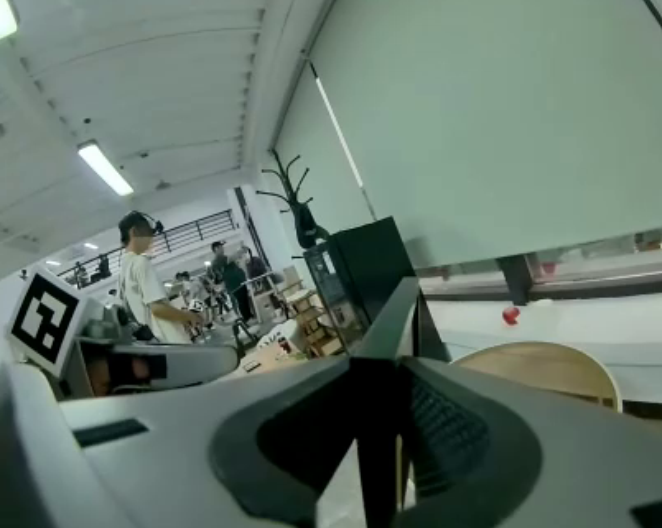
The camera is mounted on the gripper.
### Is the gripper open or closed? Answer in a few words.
Closed, or nearly closed

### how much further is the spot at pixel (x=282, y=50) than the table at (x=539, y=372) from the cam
101 cm

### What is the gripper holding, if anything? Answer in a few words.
Nothing

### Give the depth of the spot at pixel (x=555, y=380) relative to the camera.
60 cm

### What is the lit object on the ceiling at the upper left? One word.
Light

